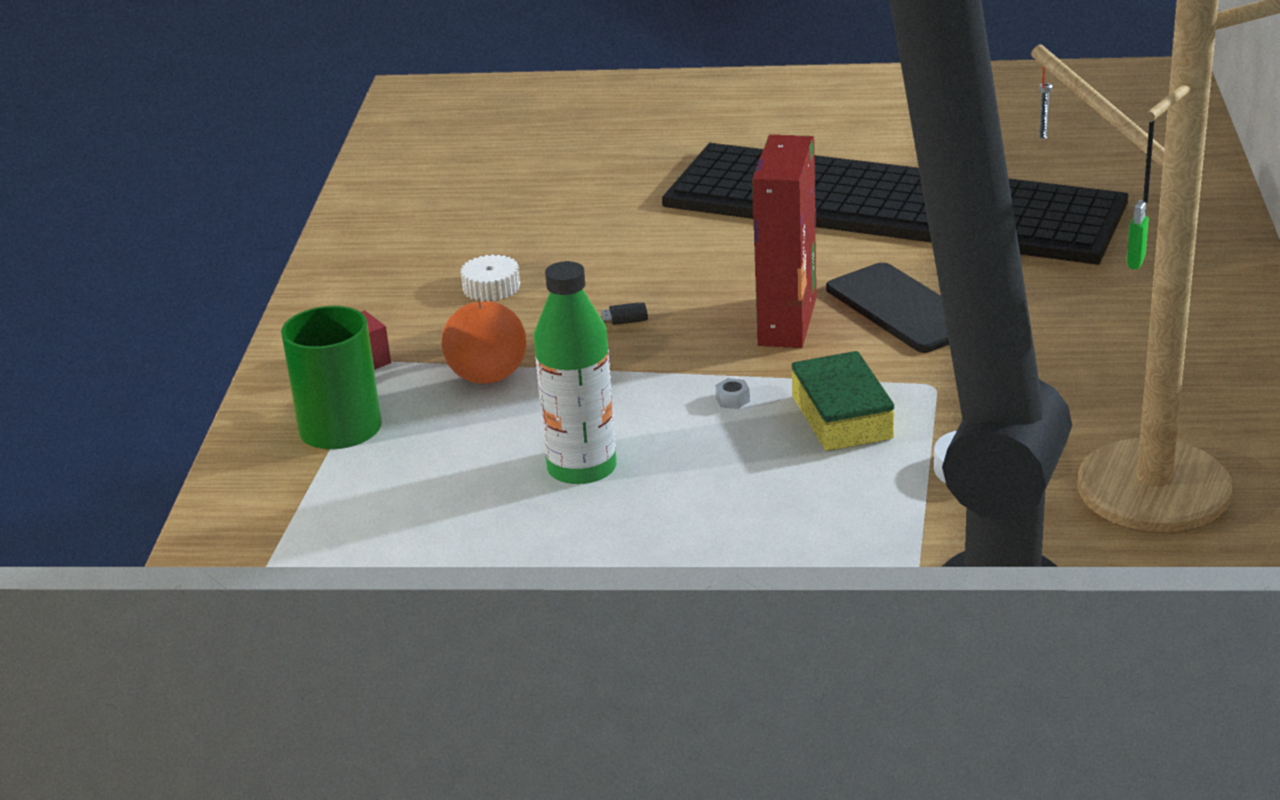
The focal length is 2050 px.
Given the sponge @ (842, 400) and the spot at (1138, 183), return the one farther from the camera. the spot at (1138, 183)
Given the spot at (1065, 550) and the phone @ (894, 304), return the one farther from the camera. the phone @ (894, 304)
Given the plug @ (625, 313) and the spot at (178, 758), return the one farther from the camera. the plug @ (625, 313)
Given the spot at (1201, 525) and the spot at (18, 414), return the one farther from the camera. the spot at (18, 414)
